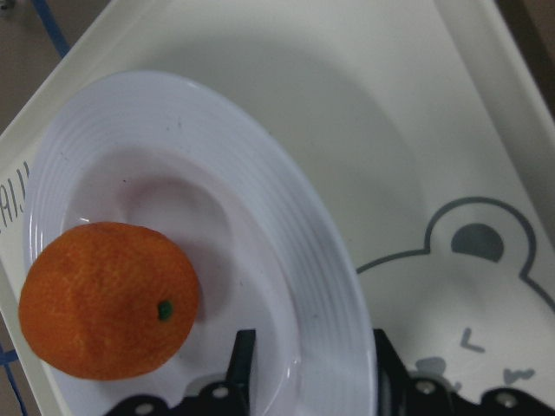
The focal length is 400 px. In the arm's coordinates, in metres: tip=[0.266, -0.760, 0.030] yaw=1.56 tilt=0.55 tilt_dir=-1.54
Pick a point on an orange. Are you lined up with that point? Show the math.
Orange: pixel (108, 303)
Where the gripper would land: (309, 355)
Error right in the image ≈ -0.068 m
Error up in the image ≈ 0.022 m
Image right, in the arm's axes = (cos(yaw), sin(yaw)) = (cos(1.56), sin(1.56)) = (0.011, 1.000)
Image up, in the arm's axes = (-sin(yaw), cos(yaw)) = (-1.000, 0.011)
Move = error right × image right + error up × image up = -0.068 × (0.011, 1.000) + 0.022 × (-1.000, 0.011) = (-0.023, -0.068) m
Target = tip + move = (0.266, -0.760) + (-0.023, -0.068) = (0.243, -0.828) m
Distance to move = √((-0.023)² + (-0.068)²) = 0.072 m
Lined up (within 0.02 m)? 0.072 ≥ 0.02, so no
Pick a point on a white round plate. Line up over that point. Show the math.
White round plate: pixel (147, 149)
Where the gripper would land: (309, 355)
Error right in the image ≈ -0.070 m
Error up in the image ≈ 0.083 m
Image right, in the arm's axes = (cos(yaw), sin(yaw)) = (cos(1.56), sin(1.56)) = (0.011, 1.000)
Image up, in the arm's axes = (-sin(yaw), cos(yaw)) = (-1.000, 0.011)
Move = error right × image right + error up × image up = -0.070 × (0.011, 1.000) + 0.083 × (-1.000, 0.011) = (-0.084, -0.069) m
Target = tip + move = (0.266, -0.760) + (-0.084, -0.069) = (0.182, -0.829) m
Distance to move = √((-0.084)² + (-0.069)²) = 0.109 m
Lined up to begin with (within 0.02 m)? 0.109 ≥ 0.02, so no
